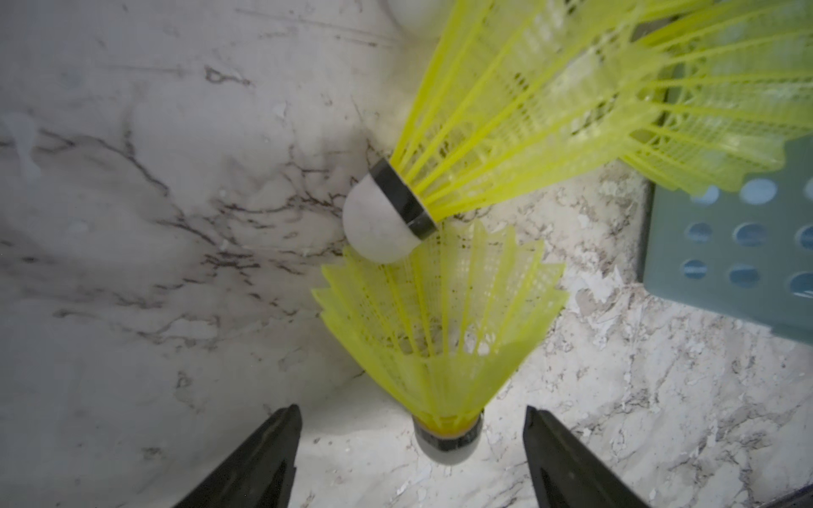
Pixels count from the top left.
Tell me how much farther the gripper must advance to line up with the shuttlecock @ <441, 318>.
0.028 meters along the approach axis.

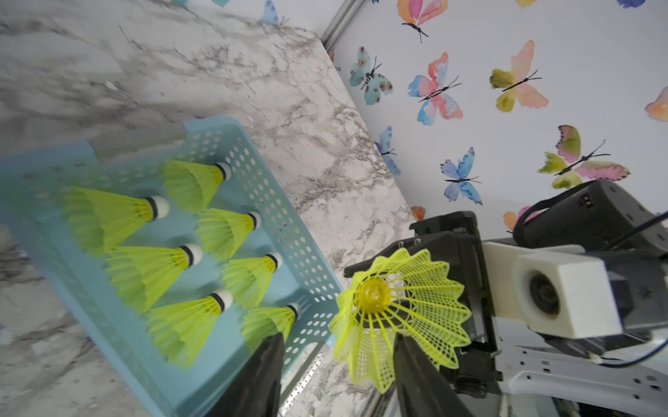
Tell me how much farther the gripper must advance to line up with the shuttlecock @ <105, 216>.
0.135 meters along the approach axis.

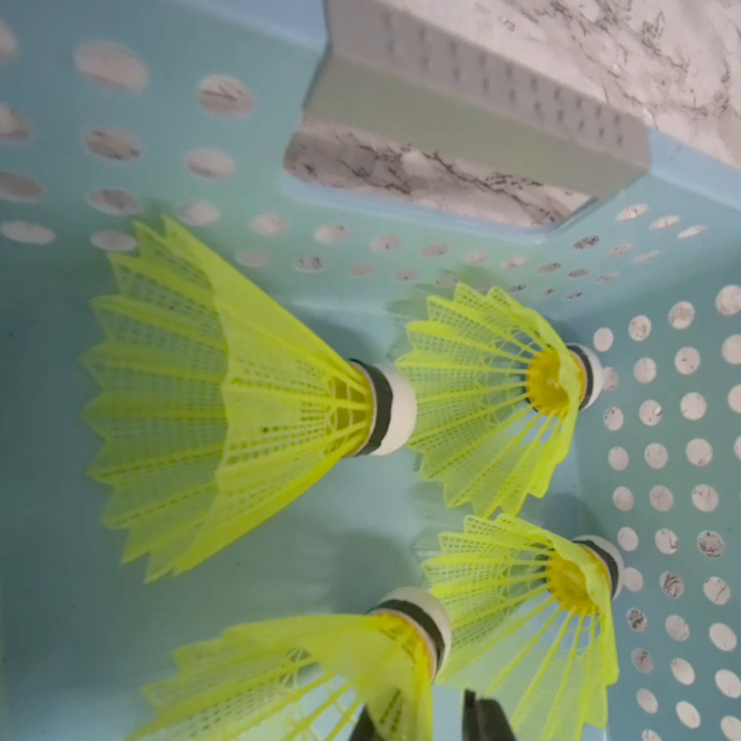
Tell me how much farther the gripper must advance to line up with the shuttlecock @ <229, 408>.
0.013 meters along the approach axis.

